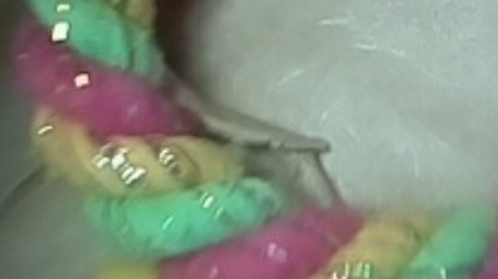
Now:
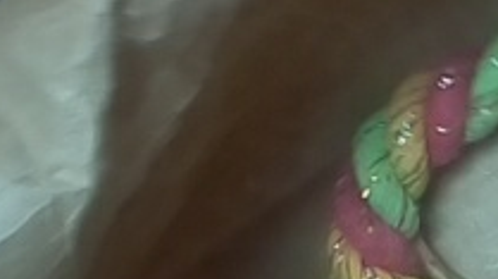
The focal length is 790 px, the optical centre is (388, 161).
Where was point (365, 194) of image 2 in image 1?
[59, 33]
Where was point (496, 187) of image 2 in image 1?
[267, 3]
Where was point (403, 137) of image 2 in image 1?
out of view
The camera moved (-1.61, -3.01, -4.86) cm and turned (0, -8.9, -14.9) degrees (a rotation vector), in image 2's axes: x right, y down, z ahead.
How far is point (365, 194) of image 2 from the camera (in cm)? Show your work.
In image 1: (59, 33)
Lens distortion: too large to triangulate
Estimated depth ≈ 14.9 cm
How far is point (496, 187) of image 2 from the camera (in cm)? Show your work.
In image 1: (267, 3)
Lens distortion: small
With the camera's turn undone = (267, 3) rotated by (0, 8.9, 14.9) degrees = (433, -6)
Disparity in y = -6 - 187 = -193 px
Pixels from centre = -6 - 161 = -167 px
Depth = (focal length × move down - pixels from centre × move ahead) / disparity = (790 × (-3.01) - (-167) × (-4.86)) / (-193) = (-2377.9 - 811.62) / (-193) = -3189.52 / (-193) = 16.5 cm
